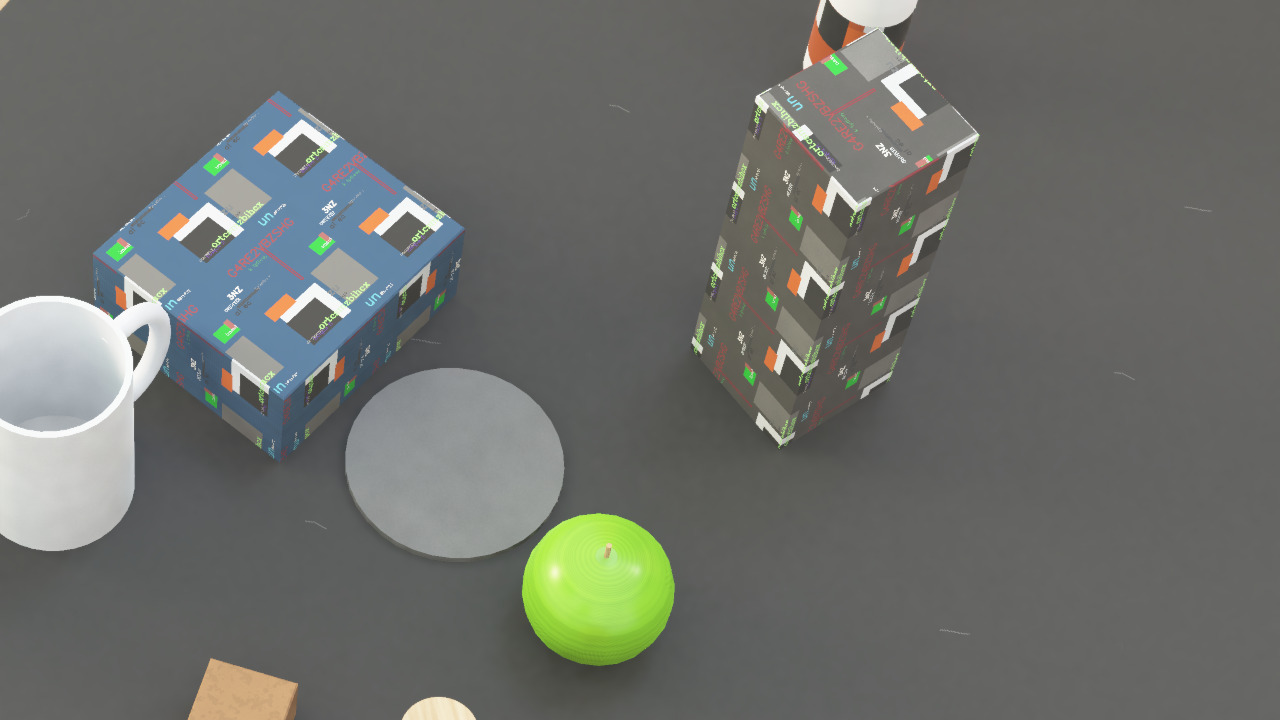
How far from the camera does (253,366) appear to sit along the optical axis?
1.477 m

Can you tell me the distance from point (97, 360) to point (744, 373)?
311mm

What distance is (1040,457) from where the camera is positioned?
1.576 meters

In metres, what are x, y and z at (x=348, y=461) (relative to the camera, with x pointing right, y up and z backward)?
(-0.139, -0.048, -1.521)

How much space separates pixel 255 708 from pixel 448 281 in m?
0.253

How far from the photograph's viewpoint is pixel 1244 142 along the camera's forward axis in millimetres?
1696

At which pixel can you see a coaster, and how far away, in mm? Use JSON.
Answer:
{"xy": [454, 465], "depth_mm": 1527}

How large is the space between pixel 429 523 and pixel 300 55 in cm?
28.3

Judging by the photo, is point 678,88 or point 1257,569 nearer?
point 1257,569

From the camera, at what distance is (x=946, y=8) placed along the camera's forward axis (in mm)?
1719

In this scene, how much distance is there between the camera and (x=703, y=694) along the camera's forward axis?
148.4 centimetres

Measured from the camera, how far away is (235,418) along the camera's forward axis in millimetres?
1518

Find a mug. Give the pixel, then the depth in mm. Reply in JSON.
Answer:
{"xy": [66, 390], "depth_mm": 1495}

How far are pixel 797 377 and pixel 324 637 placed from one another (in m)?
0.252

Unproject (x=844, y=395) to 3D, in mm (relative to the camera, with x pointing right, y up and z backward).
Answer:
(100, -17, -1559)

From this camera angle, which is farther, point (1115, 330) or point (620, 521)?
point (1115, 330)

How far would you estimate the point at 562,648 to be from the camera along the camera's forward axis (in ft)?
4.764

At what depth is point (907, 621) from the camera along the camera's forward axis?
4.980 ft

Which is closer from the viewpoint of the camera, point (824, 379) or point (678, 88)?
point (824, 379)
